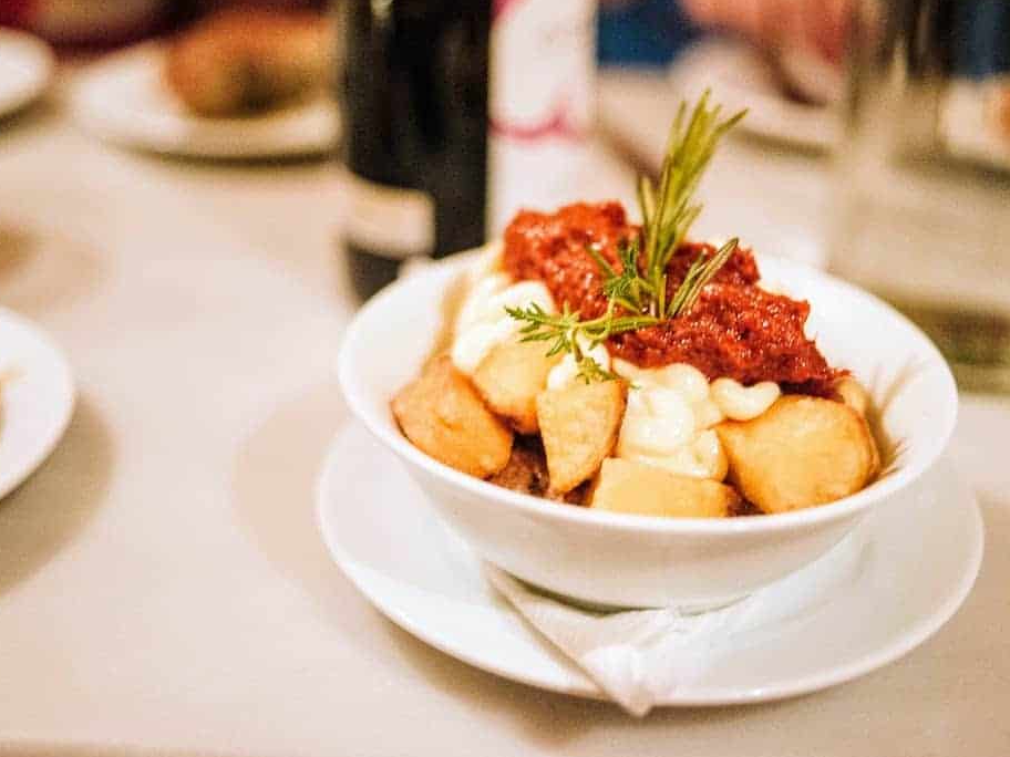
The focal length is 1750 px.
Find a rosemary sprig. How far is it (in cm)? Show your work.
Location: (643, 250)
Opposite edges: (577, 364), (739, 112)
Size in pixels = √((739 − 577)² + (364 − 112)²) = 300 px
Actual size ≈ 7.4 cm
Depth = focal length × actual size / size in pixels = 1750 × 7.4 / 300 = 43.2 cm
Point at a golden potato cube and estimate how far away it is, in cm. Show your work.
Location: (799, 454)
Opposite edges: (728, 460), (872, 447)
Size in pixels = √((872 − 728)² + (460 − 447)²) = 145 px
Actual size ≈ 3.3 cm
Depth = focal length × actual size / size in pixels = 1750 × 3.3 / 145 = 39.8 cm
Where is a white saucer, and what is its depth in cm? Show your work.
Location: (752, 667)
Opposite edges: (332, 556), (960, 603)
Size in pixels = √((960 − 332)² + (603 − 556)²) = 630 px
Actual size ≈ 14.8 cm
Depth = focal length × actual size / size in pixels = 1750 × 14.8 / 630 = 41.1 cm
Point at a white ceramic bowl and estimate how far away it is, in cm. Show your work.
Location: (658, 542)
Opposite edges: (392, 457), (940, 452)
Size in pixels = √((940 − 392)² + (457 − 452)²) = 548 px
Actual size ≈ 12.3 cm
Depth = focal length × actual size / size in pixels = 1750 × 12.3 / 548 = 39.3 cm
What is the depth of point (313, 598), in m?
0.434
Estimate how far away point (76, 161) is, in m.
0.736
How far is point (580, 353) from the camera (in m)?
0.406
